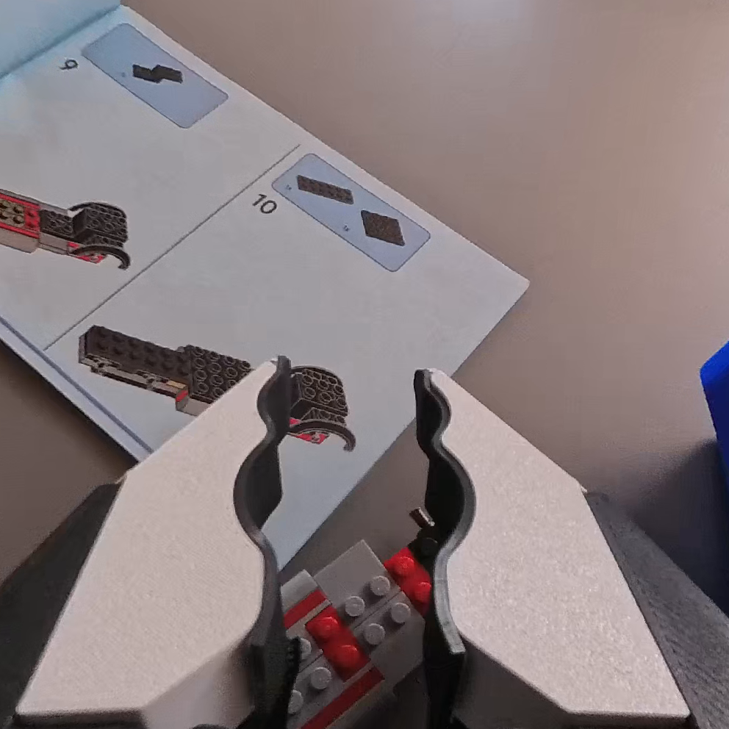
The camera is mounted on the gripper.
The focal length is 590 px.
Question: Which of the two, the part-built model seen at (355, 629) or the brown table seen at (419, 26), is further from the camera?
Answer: The brown table.

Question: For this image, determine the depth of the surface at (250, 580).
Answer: 7.5 cm.

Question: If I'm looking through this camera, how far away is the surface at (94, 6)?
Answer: 23.4 cm.

